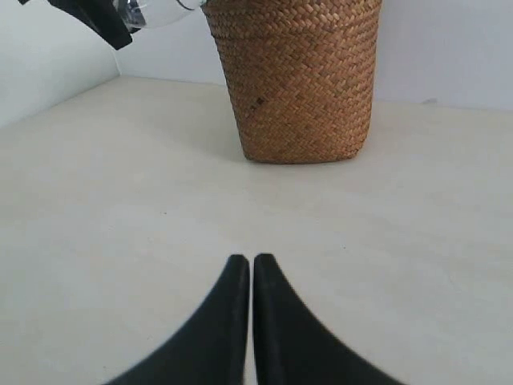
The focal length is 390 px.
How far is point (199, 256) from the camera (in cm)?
43.5
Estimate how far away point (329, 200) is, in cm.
48.0
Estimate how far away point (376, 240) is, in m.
0.410
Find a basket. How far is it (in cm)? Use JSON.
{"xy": [298, 58], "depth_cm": 45.6}
